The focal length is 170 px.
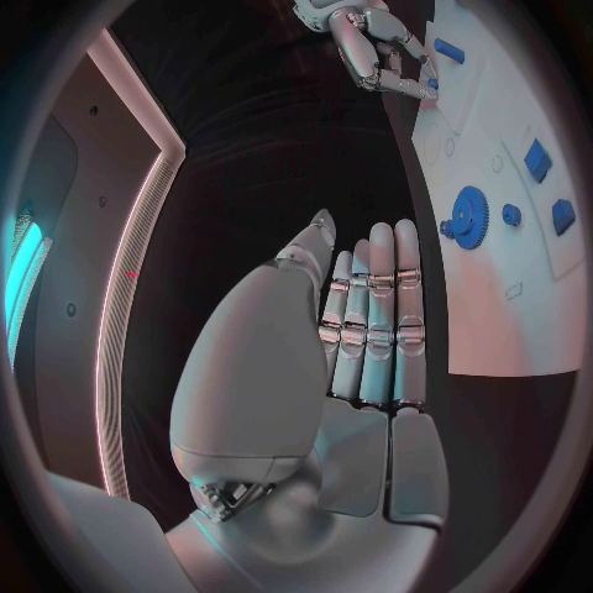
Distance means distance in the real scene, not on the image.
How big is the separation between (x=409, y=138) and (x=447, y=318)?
0.330m

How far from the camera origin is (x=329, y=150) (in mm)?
831

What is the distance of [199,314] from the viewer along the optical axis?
82.0cm

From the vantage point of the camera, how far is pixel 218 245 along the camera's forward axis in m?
0.874

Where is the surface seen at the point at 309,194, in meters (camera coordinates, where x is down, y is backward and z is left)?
(-0.412, -0.794, -0.052)

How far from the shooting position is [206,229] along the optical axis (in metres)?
0.930

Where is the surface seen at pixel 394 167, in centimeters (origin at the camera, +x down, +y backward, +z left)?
(-55.6, -72.1, -51.2)

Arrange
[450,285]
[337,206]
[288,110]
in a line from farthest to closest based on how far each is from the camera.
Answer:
[288,110]
[337,206]
[450,285]

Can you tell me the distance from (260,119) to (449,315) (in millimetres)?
1561

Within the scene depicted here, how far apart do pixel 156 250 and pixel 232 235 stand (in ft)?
2.593

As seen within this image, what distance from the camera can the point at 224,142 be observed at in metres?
1.113

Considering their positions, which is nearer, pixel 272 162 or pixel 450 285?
pixel 450 285

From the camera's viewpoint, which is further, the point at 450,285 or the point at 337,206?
the point at 337,206

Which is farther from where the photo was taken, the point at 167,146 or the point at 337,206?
the point at 167,146

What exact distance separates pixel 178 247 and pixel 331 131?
1.186 meters

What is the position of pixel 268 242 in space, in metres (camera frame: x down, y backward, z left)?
(-0.208, -0.790, 0.146)

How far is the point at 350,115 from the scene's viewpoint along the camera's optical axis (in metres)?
0.859

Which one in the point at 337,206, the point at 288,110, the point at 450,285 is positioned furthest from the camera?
the point at 288,110

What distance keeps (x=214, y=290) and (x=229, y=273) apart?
11.3 cm

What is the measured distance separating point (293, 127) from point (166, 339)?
139.2cm

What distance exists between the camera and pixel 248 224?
846 millimetres

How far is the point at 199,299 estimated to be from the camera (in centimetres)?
83.7

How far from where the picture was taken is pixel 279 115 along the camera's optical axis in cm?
101.3
